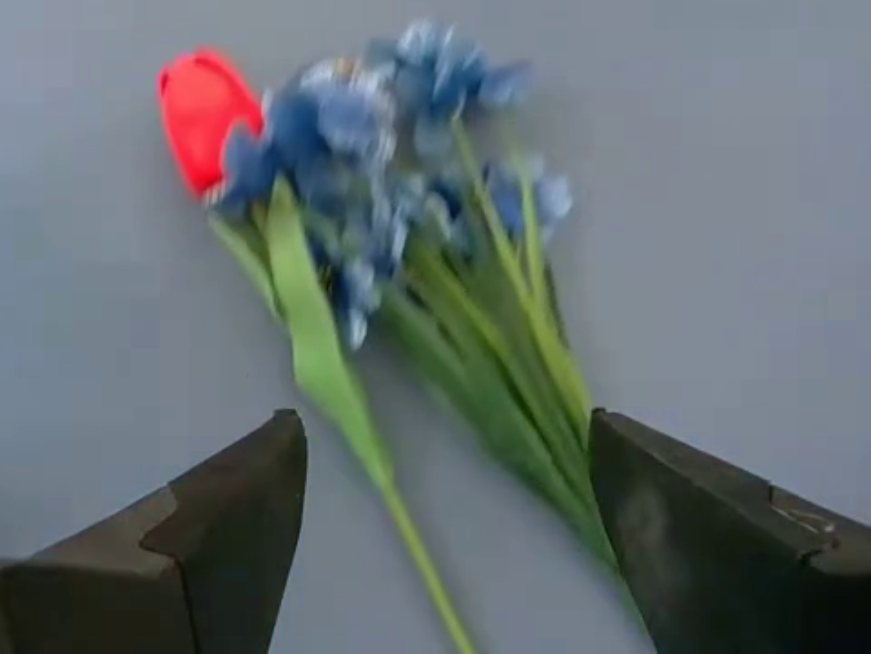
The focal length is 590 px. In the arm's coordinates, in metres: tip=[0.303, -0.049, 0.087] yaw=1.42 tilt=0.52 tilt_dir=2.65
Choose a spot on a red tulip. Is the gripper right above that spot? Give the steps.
Red tulip: pixel (207, 100)
Where the gripper would land: (379, 426)
Gap right in the image ~ -0.056 m
Gap up in the image ~ 0.096 m
Image right, in the arm's axes = (cos(yaw), sin(yaw)) = (cos(1.42), sin(1.42)) = (0.150, 0.989)
Image up, in the arm's axes = (-sin(yaw), cos(yaw)) = (-0.989, 0.150)
Move = gap right * image right + gap up * image up = -0.056 * (0.150, 0.989) + 0.096 * (-0.989, 0.150) = (-0.103, -0.041) m
New position = tip + move = (0.303, -0.049) + (-0.103, -0.041) = (0.200, -0.090) m
Distance to move = sqrt((-0.103)**2 + (-0.041)**2) = 0.111 m
Lined up (within 0.02 m)? 0.111 >= 0.02, so no
